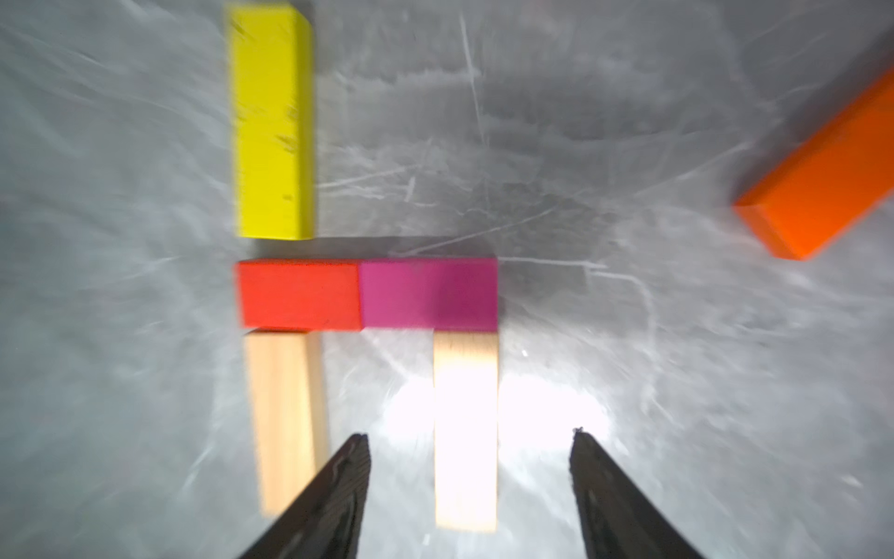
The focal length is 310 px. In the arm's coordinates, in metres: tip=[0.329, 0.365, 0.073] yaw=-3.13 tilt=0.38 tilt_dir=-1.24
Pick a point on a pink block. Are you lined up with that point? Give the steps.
Pink block: at (439, 294)
Where the gripper would land: (470, 384)
Gap right in the picture ~ -0.014 m
Gap up in the picture ~ 0.038 m
Picture right, in the arm's axes = (cos(yaw), sin(yaw)) = (cos(-3.13), sin(-3.13)) = (-1.000, -0.012)
Picture up, in the arm's axes = (-sin(yaw), cos(yaw)) = (0.012, -1.000)
Move = gap right * picture right + gap up * picture up = -0.014 * (-1.000, -0.012) + 0.038 * (0.012, -1.000) = (0.014, -0.038) m
Target = tip + move = (0.329, 0.365) + (0.014, -0.038) = (0.343, 0.327) m
Distance to move = sqrt(0.014**2 + (-0.038)**2) = 0.040 m
Lined up (within 0.02 m)? 0.040 >= 0.02, so no
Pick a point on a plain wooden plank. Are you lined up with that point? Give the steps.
Plain wooden plank: at (467, 352)
Where the gripper would land: (470, 384)
Gap right in the picture ~ -0.001 m
Gap up in the picture ~ 0.014 m
Picture right, in the arm's axes = (cos(yaw), sin(yaw)) = (cos(-3.13), sin(-3.13)) = (-1.000, -0.012)
Picture up, in the arm's axes = (-sin(yaw), cos(yaw)) = (0.012, -1.000)
Move = gap right * picture right + gap up * picture up = -0.001 * (-1.000, -0.012) + 0.014 * (0.012, -1.000) = (0.001, -0.014) m
Target = tip + move = (0.329, 0.365) + (0.001, -0.014) = (0.330, 0.351) m
Distance to move = sqrt(0.001**2 + (-0.014)**2) = 0.014 m
Lined up (within 0.02 m)? 0.014 < 0.02, so yes
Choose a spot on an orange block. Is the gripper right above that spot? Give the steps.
Orange block: at (817, 214)
Where the gripper would land: (470, 384)
Gap right in the picture ~ 0.129 m
Gap up in the picture ~ 0.071 m
Picture right, in the arm's axes = (cos(yaw), sin(yaw)) = (cos(-3.13), sin(-3.13)) = (-1.000, -0.012)
Picture up, in the arm's axes = (-sin(yaw), cos(yaw)) = (0.012, -1.000)
Move = gap right * picture right + gap up * picture up = 0.129 * (-1.000, -0.012) + 0.071 * (0.012, -1.000) = (-0.128, -0.073) m
Target = tip + move = (0.329, 0.365) + (-0.128, -0.073) = (0.201, 0.292) m
Distance to move = sqrt((-0.128)**2 + (-0.073)**2) = 0.147 m
Lined up (within 0.02 m)? 0.147 >= 0.02, so no
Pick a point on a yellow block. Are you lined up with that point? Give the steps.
Yellow block: at (271, 36)
Where the gripper would land: (470, 384)
Gap right in the picture ~ -0.083 m
Gap up in the picture ~ 0.137 m
Picture right, in the arm's axes = (cos(yaw), sin(yaw)) = (cos(-3.13), sin(-3.13)) = (-1.000, -0.012)
Picture up, in the arm's axes = (-sin(yaw), cos(yaw)) = (0.012, -1.000)
Move = gap right * picture right + gap up * picture up = -0.083 * (-1.000, -0.012) + 0.137 * (0.012, -1.000) = (0.085, -0.136) m
Target = tip + move = (0.329, 0.365) + (0.085, -0.136) = (0.414, 0.229) m
Distance to move = sqrt(0.085**2 + (-0.136)**2) = 0.160 m
Lined up (within 0.02 m)? 0.160 >= 0.02, so no
